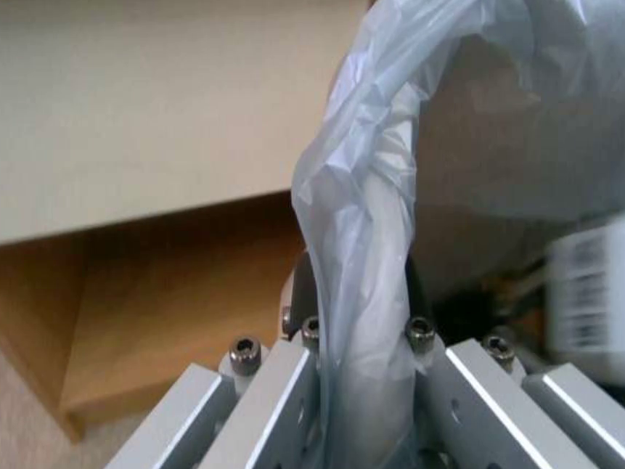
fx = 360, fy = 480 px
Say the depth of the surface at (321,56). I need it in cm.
27.1 cm from the camera.
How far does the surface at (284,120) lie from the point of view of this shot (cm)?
I'd estimate 29.3 cm.
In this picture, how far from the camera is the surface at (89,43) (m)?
Maybe 0.228 m.
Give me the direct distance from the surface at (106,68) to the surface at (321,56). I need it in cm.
Roughly 15.0 cm in a straight line.
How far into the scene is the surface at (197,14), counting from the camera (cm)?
Its depth is about 23.4 cm.
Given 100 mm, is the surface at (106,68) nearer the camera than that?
no
